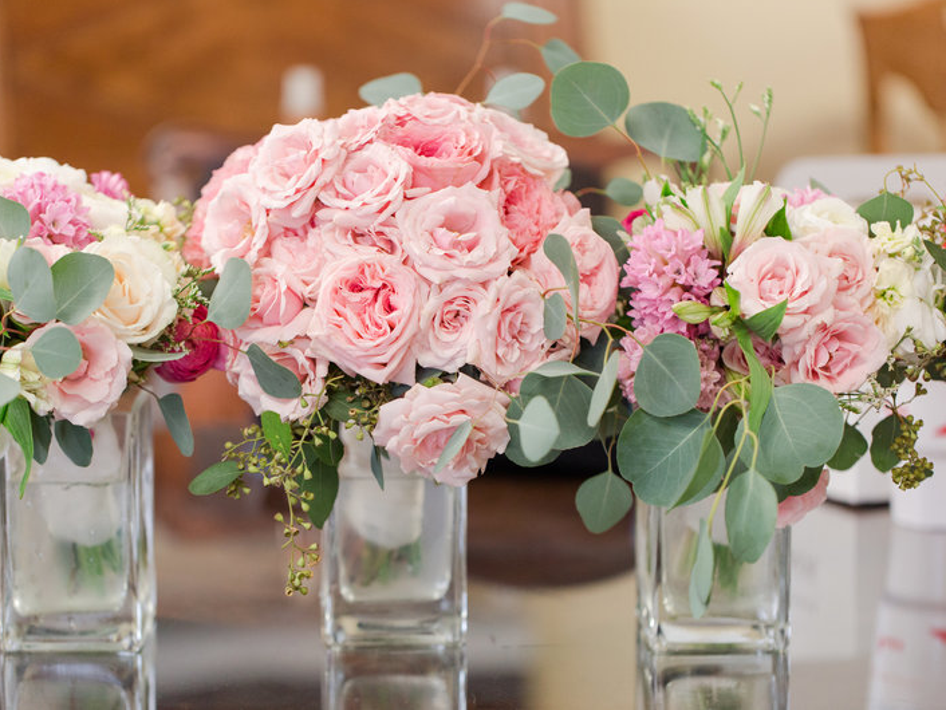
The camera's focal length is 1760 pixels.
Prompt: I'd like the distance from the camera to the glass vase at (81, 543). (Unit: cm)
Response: 115.8

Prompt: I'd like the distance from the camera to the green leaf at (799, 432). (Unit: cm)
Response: 100.8

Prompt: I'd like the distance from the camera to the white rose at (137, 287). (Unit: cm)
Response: 105.8

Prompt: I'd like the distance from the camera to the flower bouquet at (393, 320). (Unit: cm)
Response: 104.2

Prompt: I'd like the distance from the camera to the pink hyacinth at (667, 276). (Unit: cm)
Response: 104.4

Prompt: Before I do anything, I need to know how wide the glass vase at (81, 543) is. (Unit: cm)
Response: 10.1

